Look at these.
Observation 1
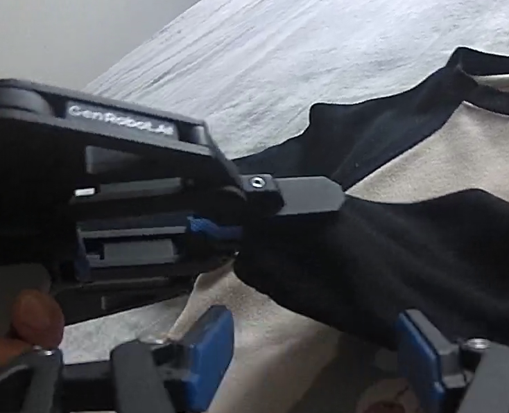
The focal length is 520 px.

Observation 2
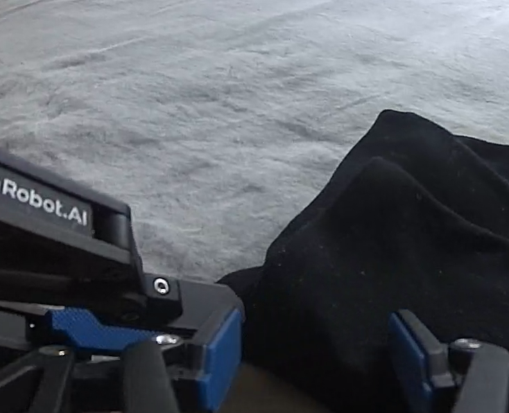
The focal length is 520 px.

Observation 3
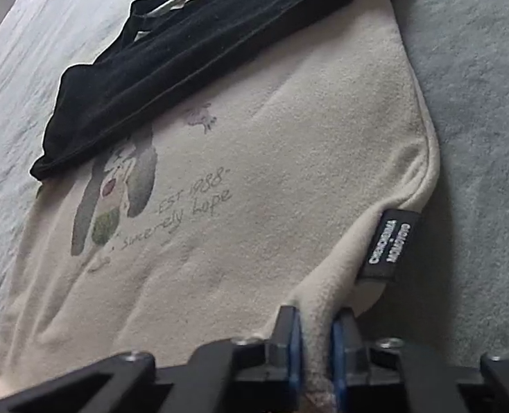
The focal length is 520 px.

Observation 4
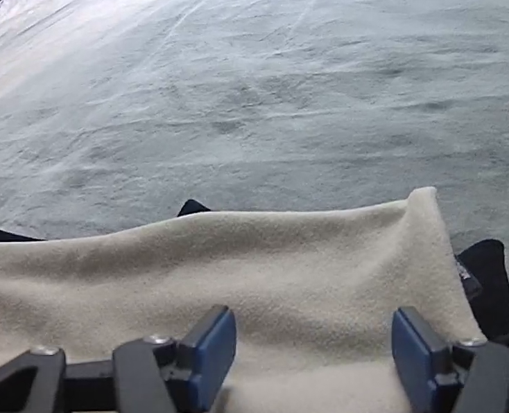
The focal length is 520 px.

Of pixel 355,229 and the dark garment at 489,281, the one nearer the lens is the dark garment at 489,281.
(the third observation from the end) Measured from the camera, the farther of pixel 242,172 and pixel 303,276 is pixel 242,172.
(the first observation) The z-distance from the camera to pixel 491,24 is 380 mm.
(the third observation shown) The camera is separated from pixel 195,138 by 342 mm.
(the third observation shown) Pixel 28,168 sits 562 mm from the camera.
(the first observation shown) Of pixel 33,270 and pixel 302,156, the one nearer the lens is pixel 33,270.
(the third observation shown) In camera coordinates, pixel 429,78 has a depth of 237 mm.
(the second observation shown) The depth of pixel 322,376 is 157 mm.
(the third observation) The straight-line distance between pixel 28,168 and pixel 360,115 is 446 mm.
